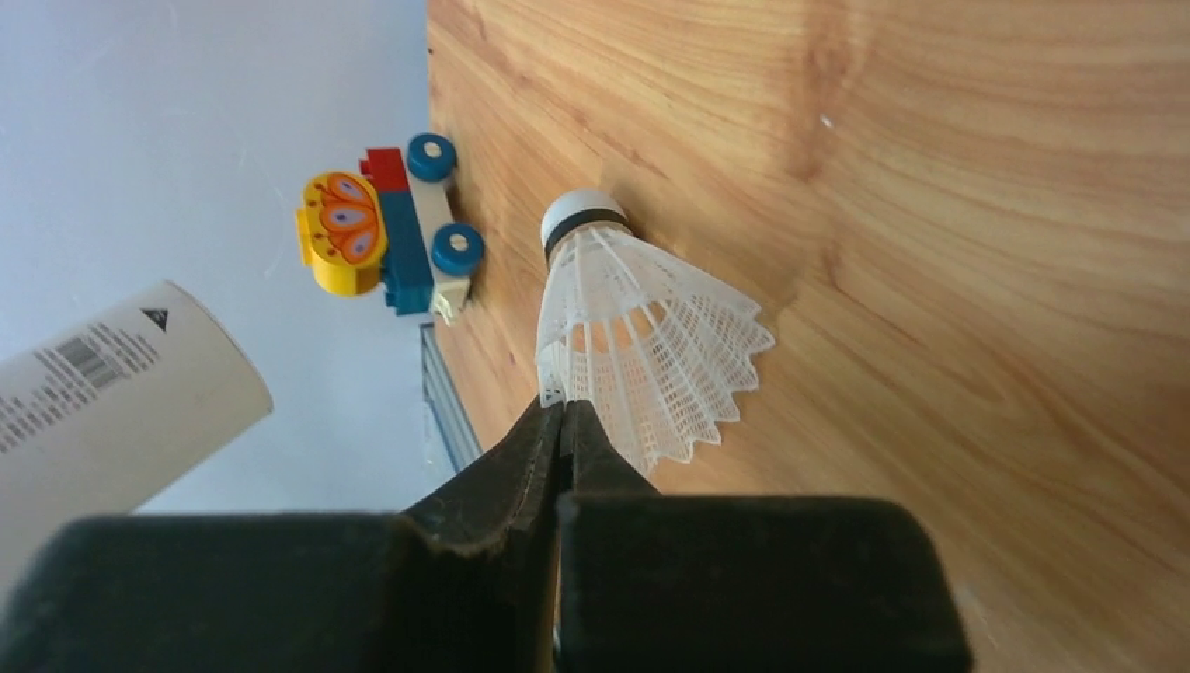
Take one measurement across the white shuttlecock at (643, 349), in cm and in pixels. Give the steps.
Physical span ≈ 6.2 cm
Opposite edges: (547, 279), (738, 418)
Apparent span = √((738 − 547)² + (418 − 279)²) = 236 px
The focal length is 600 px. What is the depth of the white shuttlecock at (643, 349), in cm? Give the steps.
Distance from the camera = focal length × physical span / apparent span = 600 × 6.2 / 236 = 15.8 cm
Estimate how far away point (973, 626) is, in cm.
9.9
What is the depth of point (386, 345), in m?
0.530
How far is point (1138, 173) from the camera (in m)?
0.070
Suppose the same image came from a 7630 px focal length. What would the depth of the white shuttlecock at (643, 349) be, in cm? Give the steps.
Distance from the camera = focal length × physical span / apparent span = 7630 × 6.2 / 236 = 200.4 cm
